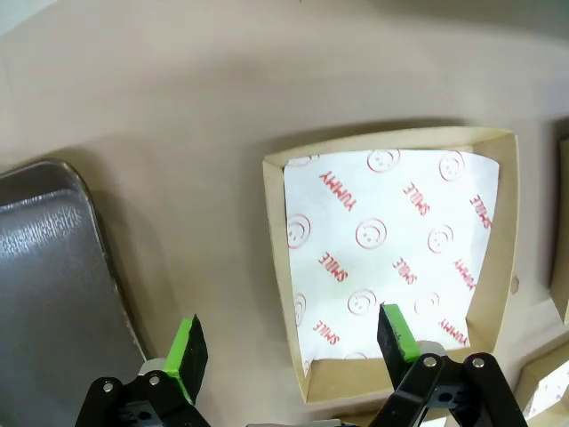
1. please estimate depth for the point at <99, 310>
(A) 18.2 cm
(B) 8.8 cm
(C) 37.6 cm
A
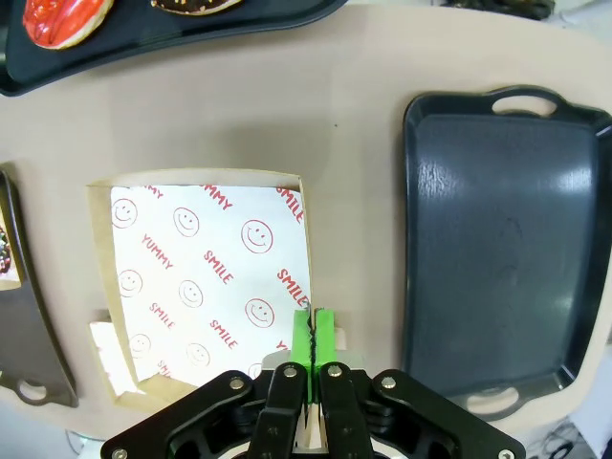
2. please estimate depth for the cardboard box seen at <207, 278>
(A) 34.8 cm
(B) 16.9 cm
B
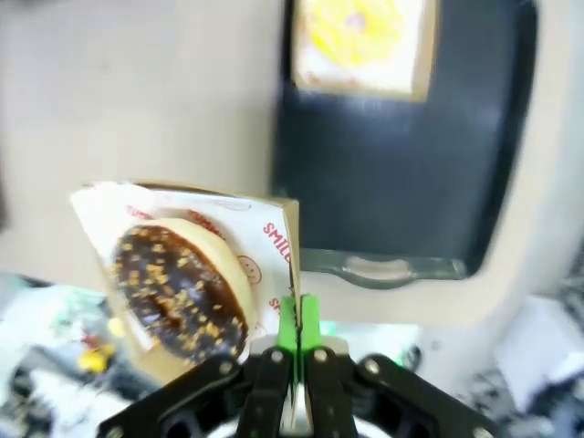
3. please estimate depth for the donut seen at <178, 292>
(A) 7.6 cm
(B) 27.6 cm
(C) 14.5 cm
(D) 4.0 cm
C
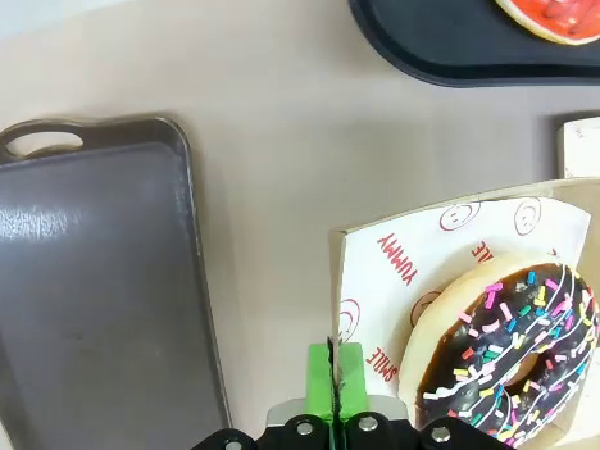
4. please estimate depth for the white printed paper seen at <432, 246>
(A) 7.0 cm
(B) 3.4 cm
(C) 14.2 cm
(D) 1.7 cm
C
